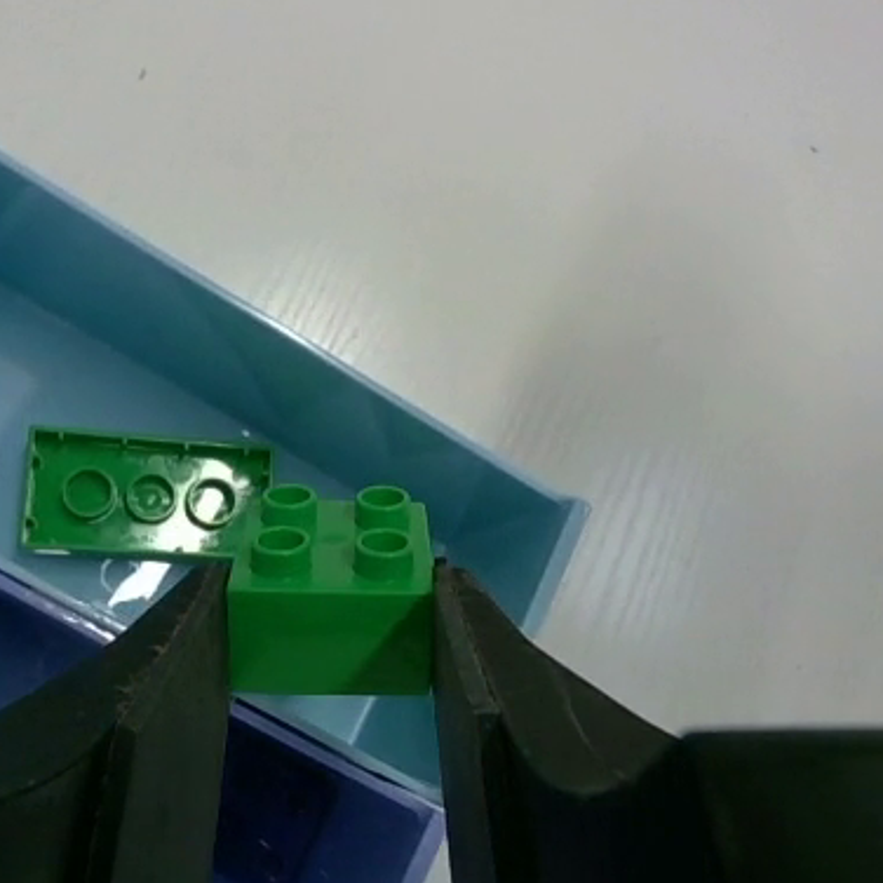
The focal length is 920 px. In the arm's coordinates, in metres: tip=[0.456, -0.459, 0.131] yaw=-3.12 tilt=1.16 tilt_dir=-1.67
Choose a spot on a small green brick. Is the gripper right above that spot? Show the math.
Small green brick: pixel (329, 585)
Where the gripper would land: (331, 585)
Error right in the picture ≈ -0.003 m
Error up in the picture ≈ -0.002 m
Picture right, in the arm's axes = (cos(yaw), sin(yaw)) = (cos(-3.12), sin(-3.12)) = (-1.000, -0.022)
Picture up, in the arm's axes = (-sin(yaw), cos(yaw)) = (0.022, -1.000)
Move = error right · picture right + error up · picture up = -0.003 · (-1.000, -0.022) + (-0.002) · (0.022, -1.000) = (0.003, 0.002) m
New position = tip + move = (0.456, -0.459) + (0.003, 0.002) = (0.459, -0.457) m
Distance to move = √(0.003² + 0.002²) = 0.004 m
Lined up (within 0.02 m)? 0.004 < 0.02, so yes
